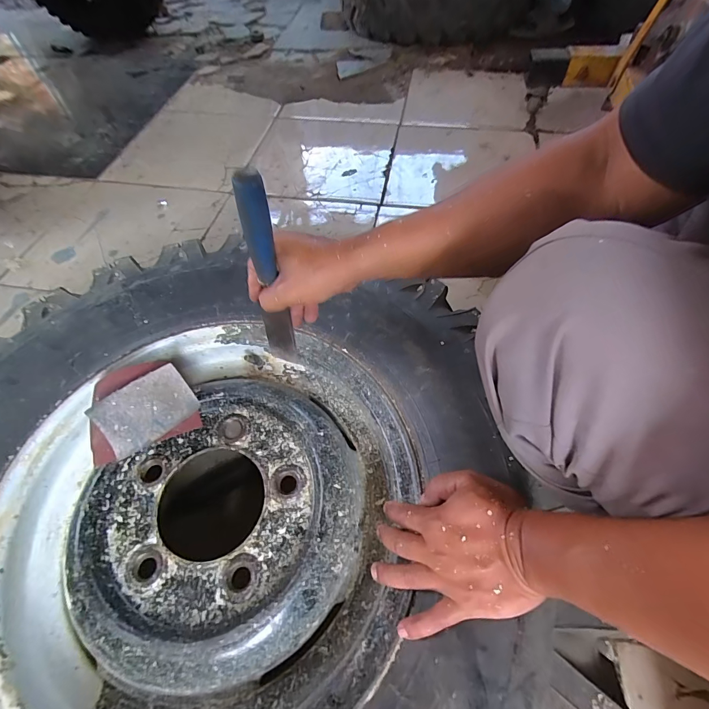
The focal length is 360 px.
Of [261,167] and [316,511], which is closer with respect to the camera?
[316,511]

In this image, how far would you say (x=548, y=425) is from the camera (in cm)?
19.8

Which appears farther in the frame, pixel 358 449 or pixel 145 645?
pixel 358 449

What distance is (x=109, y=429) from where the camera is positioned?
16.02 inches

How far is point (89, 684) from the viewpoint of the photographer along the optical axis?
1.094 feet

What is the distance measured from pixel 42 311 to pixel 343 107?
1078 millimetres

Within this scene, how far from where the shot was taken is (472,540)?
29.0cm

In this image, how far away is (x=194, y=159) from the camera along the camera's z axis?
1087 millimetres

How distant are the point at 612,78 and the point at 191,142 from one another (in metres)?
1.215

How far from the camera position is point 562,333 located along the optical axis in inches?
7.08

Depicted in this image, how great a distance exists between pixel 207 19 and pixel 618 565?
7.502ft

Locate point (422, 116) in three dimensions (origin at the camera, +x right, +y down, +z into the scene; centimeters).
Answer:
(21.1, -74.3, 113.3)

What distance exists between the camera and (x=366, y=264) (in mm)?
329

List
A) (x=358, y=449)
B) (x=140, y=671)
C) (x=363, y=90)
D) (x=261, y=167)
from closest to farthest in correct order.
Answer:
1. (x=140, y=671)
2. (x=358, y=449)
3. (x=261, y=167)
4. (x=363, y=90)

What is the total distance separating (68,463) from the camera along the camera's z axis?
1.405ft

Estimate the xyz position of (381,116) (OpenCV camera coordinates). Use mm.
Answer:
(83, -737, 1126)

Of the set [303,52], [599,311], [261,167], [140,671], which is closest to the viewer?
[599,311]

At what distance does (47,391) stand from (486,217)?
515 mm

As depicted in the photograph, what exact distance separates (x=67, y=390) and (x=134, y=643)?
28.8cm

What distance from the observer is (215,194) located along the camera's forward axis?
0.954 m

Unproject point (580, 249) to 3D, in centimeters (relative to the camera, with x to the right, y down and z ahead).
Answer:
(11.8, -5.5, 18.9)

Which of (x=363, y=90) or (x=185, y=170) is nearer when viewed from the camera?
(x=185, y=170)

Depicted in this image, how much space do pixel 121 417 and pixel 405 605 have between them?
0.356m
